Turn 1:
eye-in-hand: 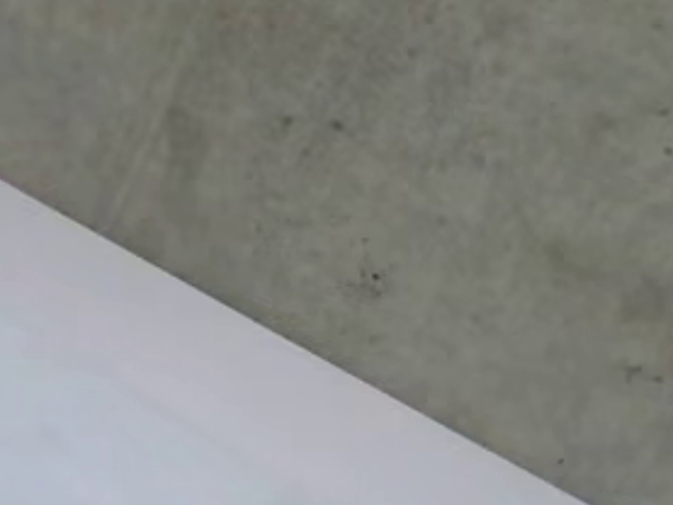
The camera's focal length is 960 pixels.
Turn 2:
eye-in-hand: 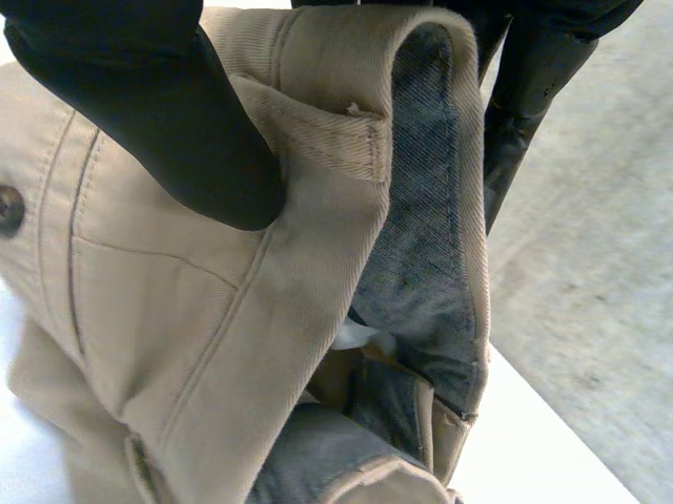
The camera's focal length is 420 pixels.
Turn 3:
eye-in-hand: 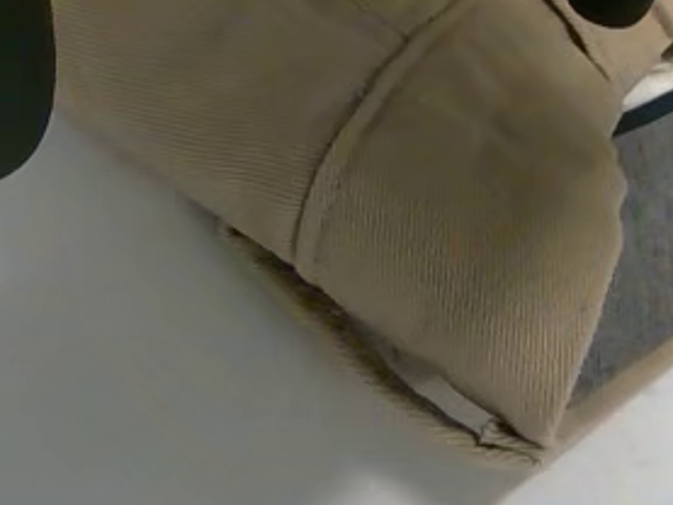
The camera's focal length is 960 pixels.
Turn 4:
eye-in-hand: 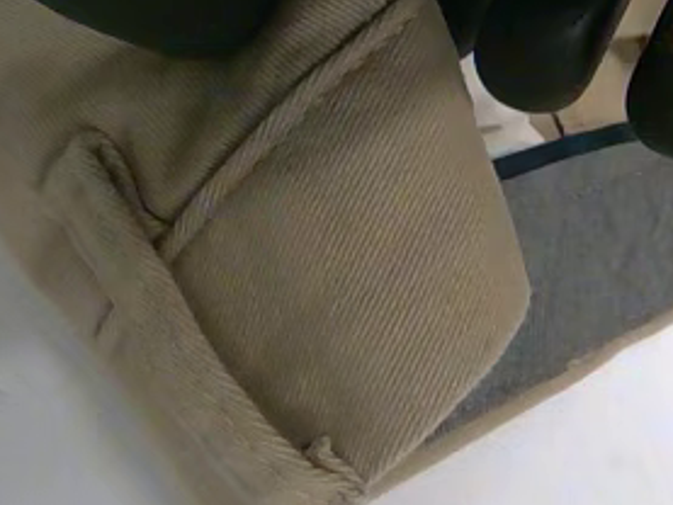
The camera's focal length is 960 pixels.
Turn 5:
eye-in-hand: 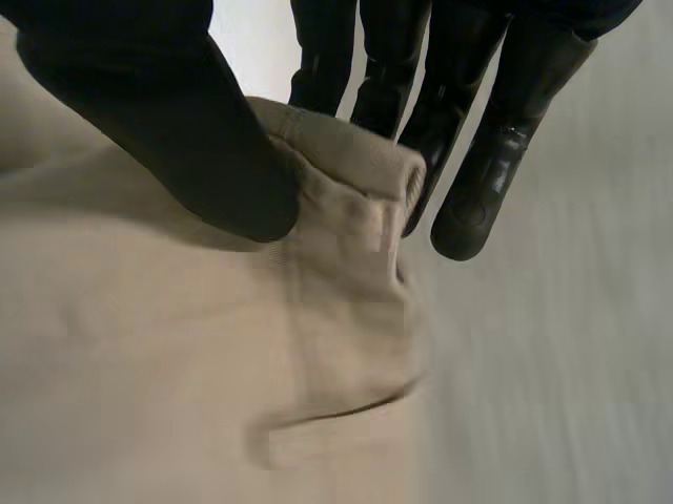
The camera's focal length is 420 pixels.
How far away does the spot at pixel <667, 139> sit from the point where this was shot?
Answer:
21 inches
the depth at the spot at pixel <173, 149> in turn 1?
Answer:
30 inches
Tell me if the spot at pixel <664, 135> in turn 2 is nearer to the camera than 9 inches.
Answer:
no
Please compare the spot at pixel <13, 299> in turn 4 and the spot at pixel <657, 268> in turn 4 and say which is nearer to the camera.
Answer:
the spot at pixel <13, 299> in turn 4
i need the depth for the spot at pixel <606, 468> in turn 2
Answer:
23 inches
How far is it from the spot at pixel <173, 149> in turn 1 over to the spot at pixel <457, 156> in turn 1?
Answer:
9 inches
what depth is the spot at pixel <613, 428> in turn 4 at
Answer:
8 inches
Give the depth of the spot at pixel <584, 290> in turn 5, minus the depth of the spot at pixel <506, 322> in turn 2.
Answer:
-5 inches
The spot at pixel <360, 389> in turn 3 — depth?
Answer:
6 inches
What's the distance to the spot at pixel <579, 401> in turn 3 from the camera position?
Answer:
6 inches
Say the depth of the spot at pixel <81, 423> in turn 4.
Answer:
6 inches
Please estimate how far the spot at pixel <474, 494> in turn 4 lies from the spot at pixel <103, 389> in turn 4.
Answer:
3 inches
